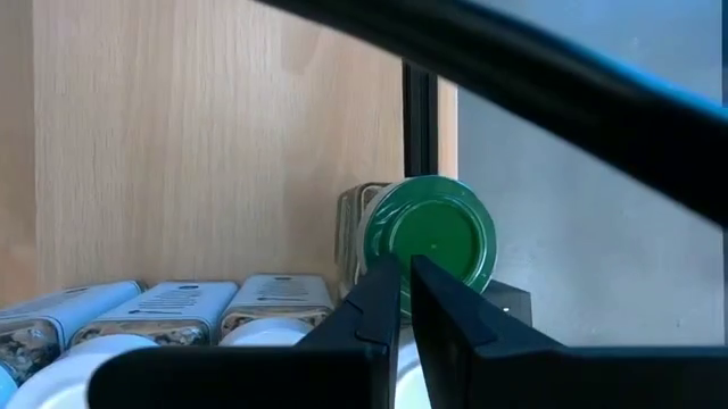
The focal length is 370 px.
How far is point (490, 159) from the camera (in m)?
1.055
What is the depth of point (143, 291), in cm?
18.0
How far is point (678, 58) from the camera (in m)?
1.203
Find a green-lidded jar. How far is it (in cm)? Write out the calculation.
Location: (425, 217)
Edges: (359, 264), (491, 219)
Size in pixels = sqrt((491 - 359)**2 + (264 - 219)**2) = 139 px
Real size ~ 4.2 cm
Distance = focal length * real size / size in pixels = 370 * 4.2 / 139 = 11.2 cm
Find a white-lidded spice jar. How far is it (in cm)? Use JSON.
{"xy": [173, 314], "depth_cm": 13.3}
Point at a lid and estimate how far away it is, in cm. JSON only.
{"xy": [284, 336], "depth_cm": 10.8}
